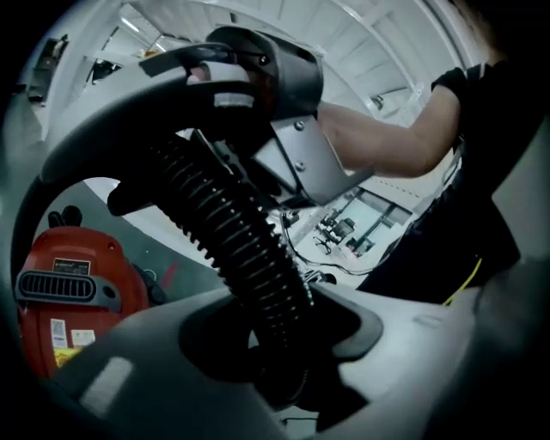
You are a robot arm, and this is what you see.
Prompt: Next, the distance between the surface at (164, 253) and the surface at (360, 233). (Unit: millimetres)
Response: Approximately 4696 mm

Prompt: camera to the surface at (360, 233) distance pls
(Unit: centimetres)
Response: Approximately 388.0 cm

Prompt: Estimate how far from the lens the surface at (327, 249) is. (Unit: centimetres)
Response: Approximately 344.7 cm

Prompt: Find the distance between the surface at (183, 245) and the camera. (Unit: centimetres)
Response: Approximately 73.0 cm

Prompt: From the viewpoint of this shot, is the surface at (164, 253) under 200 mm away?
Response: No

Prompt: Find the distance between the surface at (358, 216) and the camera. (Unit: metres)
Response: Approximately 4.231 m

